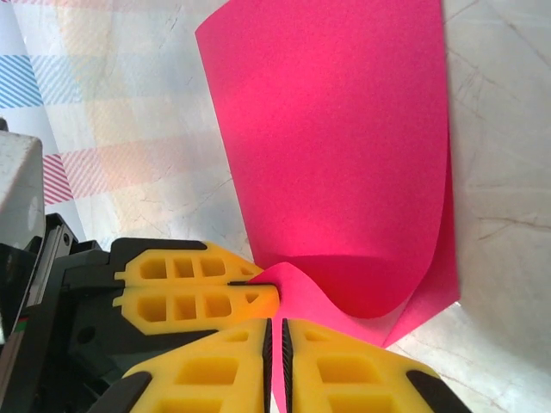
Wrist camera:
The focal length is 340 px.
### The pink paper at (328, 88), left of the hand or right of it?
right

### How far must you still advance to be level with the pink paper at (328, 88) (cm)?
4.0

